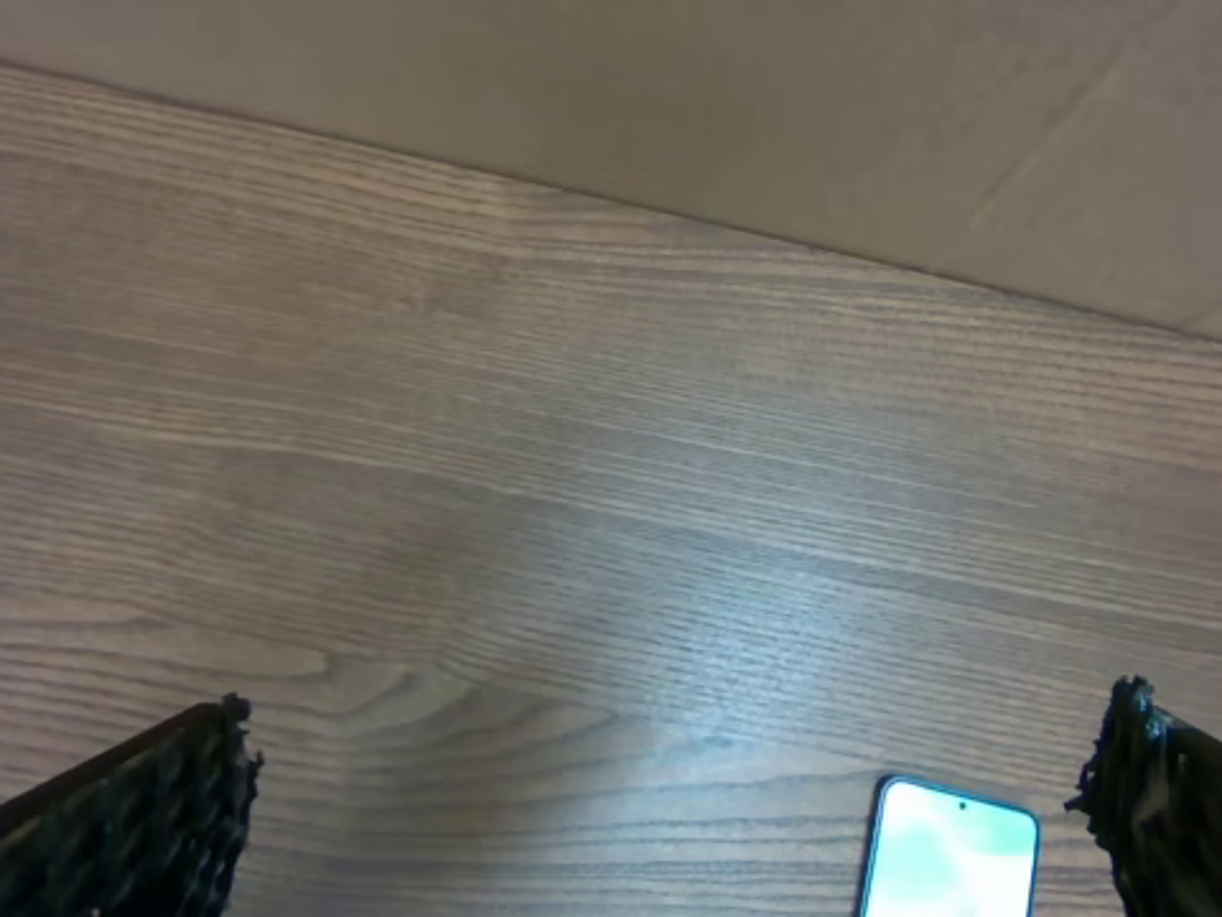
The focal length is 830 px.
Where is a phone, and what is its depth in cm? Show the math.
Position in the image: (953, 857)
Edge pixels: (871, 844), (1035, 868)
Size in pixels = sqrt((1035 - 871)**2 + (868 - 844)**2) = 166 px
Actual size ~ 7.6 cm
Depth = focal length * actual size / size in pixels = 830 * 7.6 / 166 = 38.0 cm
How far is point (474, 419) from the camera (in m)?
0.405
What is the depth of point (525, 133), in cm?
40.5
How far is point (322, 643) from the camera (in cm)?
37.3
